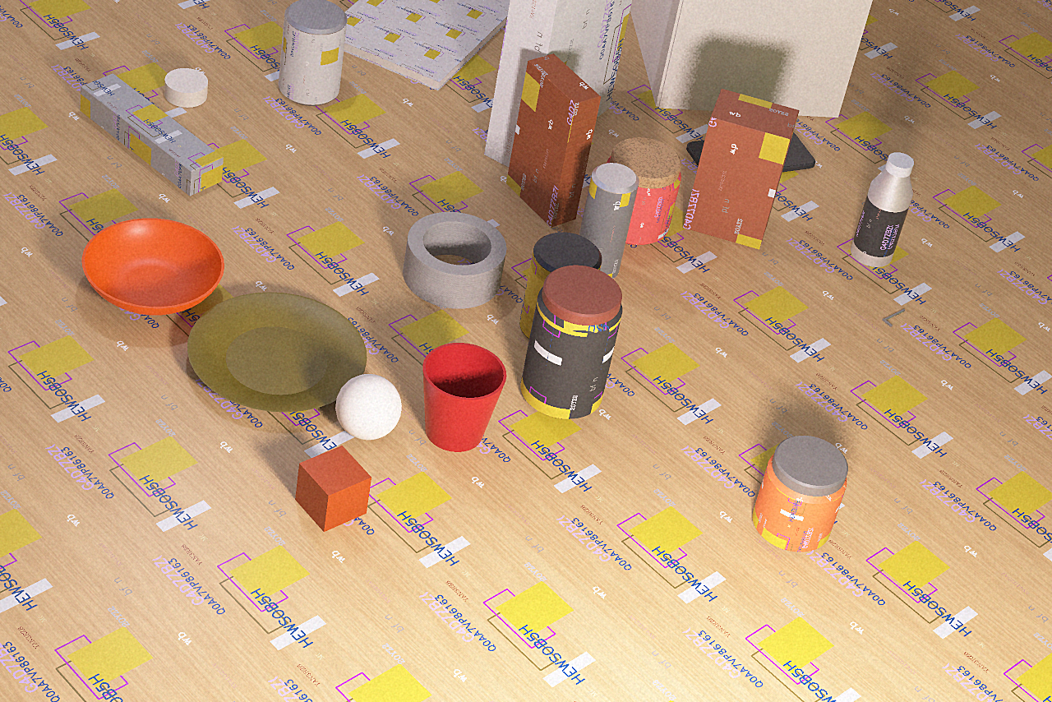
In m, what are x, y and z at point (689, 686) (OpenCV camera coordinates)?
(0.153, 0.314, 2.081)

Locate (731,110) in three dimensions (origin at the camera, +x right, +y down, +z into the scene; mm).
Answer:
(233, -272, 2517)

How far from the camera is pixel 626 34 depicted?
9.510 feet

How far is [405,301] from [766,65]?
616 millimetres

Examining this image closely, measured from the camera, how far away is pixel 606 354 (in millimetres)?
2283

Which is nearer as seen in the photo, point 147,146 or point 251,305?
point 251,305

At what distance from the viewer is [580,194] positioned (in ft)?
8.407

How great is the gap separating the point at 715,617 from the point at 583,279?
14.72 inches

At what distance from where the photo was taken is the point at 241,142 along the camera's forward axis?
8.540ft

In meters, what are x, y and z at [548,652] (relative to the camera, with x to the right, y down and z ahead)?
(0.021, 0.282, 2.087)

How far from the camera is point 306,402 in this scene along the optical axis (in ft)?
7.450

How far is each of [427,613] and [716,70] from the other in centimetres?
94.3

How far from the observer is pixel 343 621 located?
2.078 meters

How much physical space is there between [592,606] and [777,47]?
2.947 feet

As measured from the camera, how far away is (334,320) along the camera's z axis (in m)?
2.370

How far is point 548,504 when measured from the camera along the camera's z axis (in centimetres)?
223.3

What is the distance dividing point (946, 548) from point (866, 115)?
0.760 m

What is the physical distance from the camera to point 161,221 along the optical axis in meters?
2.418

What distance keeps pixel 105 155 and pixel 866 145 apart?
0.940m

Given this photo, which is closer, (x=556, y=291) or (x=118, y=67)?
(x=556, y=291)

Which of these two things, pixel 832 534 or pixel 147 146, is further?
pixel 147 146
